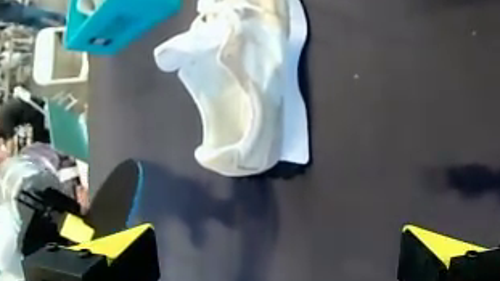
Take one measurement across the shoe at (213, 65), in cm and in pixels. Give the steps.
Physical span ≈ 15.8 cm
Opposite edges: (158, 67), (298, 63)
Span in pixels = √((298 − 158)² + (67 − 63)²) = 140 px
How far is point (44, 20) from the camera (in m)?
3.53
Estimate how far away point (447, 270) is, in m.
0.07
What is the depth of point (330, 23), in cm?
37.9
